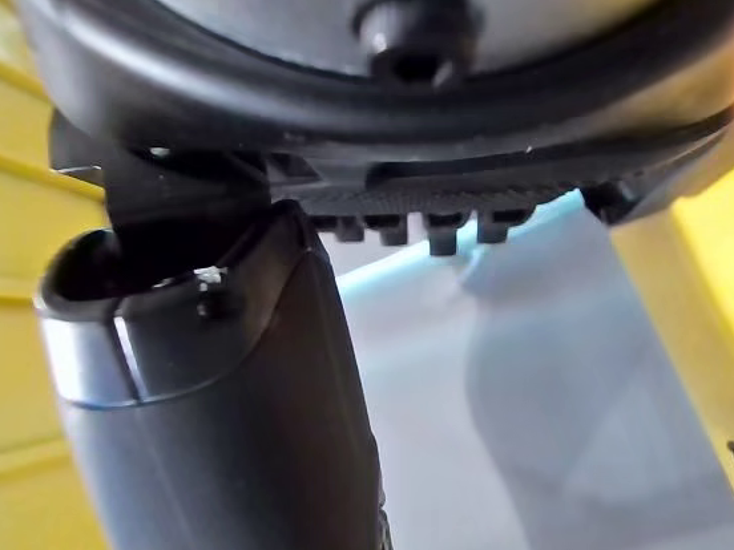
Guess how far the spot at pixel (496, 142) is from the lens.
The depth is 6.2 cm.
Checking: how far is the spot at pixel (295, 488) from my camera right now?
The depth is 6.6 cm.
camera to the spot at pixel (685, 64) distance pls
Depth: 5.4 cm.
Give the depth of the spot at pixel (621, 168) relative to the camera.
About 6.7 cm.
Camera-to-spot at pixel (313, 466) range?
About 6.8 cm.
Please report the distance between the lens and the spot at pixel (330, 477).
About 7.2 cm from the camera.
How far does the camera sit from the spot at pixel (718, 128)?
That's 6.3 cm.
